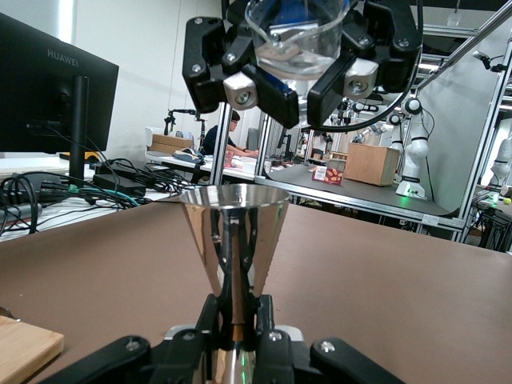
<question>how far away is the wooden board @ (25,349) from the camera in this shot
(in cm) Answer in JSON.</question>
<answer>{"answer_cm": 29.5}</answer>
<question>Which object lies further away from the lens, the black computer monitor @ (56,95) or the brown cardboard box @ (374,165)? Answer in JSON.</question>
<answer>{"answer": "brown cardboard box"}</answer>
